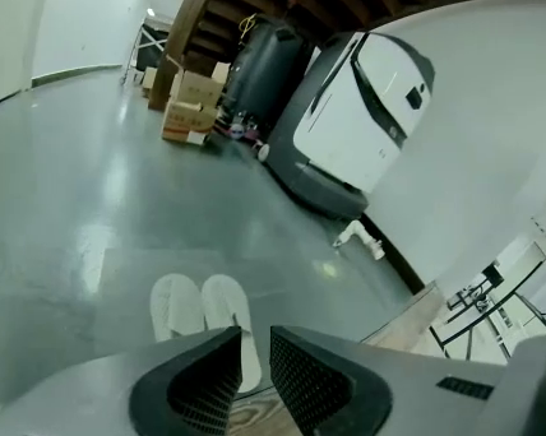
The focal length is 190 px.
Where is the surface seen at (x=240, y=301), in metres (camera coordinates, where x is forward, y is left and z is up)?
(0.457, 0.081, -0.214)

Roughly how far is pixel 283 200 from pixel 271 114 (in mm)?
990

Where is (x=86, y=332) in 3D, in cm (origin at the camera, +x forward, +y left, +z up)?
(22.3, 34.2, -20.8)

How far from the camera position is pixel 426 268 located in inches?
39.73

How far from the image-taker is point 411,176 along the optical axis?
1.123 metres

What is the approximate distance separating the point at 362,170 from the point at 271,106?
1.011 meters

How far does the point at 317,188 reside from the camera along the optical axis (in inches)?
39.30

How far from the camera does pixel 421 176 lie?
3.523 feet

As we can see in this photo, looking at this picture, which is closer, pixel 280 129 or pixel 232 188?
pixel 232 188

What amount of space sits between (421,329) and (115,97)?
109.21 inches

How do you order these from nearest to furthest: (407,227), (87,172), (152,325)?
1. (152,325)
2. (87,172)
3. (407,227)

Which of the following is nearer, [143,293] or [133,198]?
[143,293]

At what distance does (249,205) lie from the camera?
33.22 inches

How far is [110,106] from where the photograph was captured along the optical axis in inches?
40.88

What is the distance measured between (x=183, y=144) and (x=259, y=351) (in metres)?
1.106

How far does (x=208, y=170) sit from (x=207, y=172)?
3.3cm

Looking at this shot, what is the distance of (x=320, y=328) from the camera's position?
52.6 cm

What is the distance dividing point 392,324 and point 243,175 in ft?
3.466

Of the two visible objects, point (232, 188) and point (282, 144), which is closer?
point (232, 188)

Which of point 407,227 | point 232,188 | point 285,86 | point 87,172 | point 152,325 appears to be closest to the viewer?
point 152,325

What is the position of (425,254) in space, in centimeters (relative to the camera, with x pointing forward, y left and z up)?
(102.6, -94.7, -20.8)

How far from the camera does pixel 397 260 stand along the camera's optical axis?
116.2 centimetres

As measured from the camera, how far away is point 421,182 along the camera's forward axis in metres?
1.072
